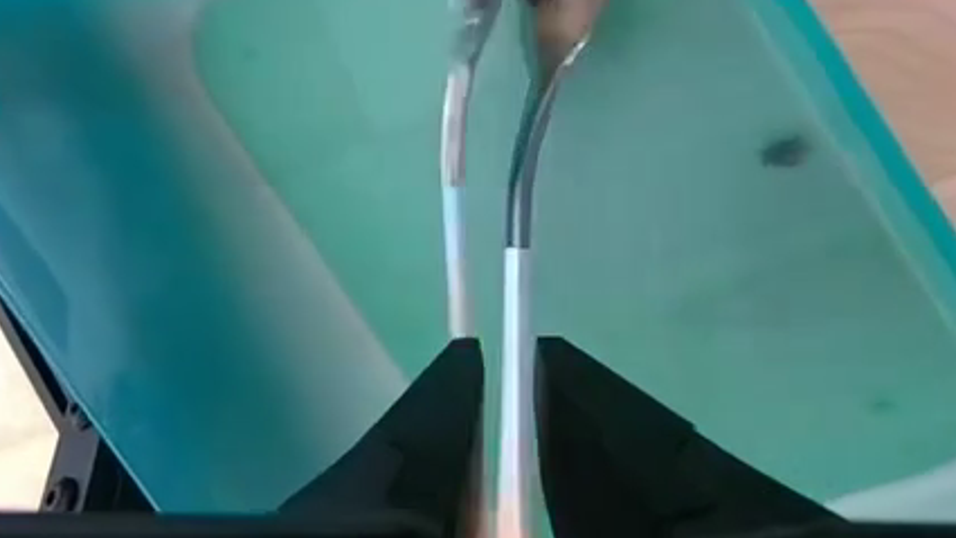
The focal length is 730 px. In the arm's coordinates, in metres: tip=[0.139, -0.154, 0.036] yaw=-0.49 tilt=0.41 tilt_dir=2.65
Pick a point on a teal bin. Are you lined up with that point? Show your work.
Teal bin: at (118, 165)
Spot straight below the gripper: (580, 253)
Offset right in the image ≈ -0.093 m
Offset up in the image ≈ 0.017 m
Image right, in the arm's axes = (cos(yaw), sin(yaw)) = (cos(-0.49), sin(-0.49)) = (0.882, -0.471)
Image up, in the arm's axes = (-sin(yaw), cos(yaw)) = (0.471, 0.882)
Move = offset right · image right + offset up · image up = -0.093 · (0.882, -0.471) + 0.017 · (0.471, 0.882) = (-0.074, 0.059) m
Target = tip + move = (0.139, -0.154) + (-0.074, 0.059) = (0.065, -0.095) m
Distance to move = √((-0.074)² + 0.059²) = 0.095 m
Lined up (within 0.02 m)? 0.095 ≥ 0.02, so no
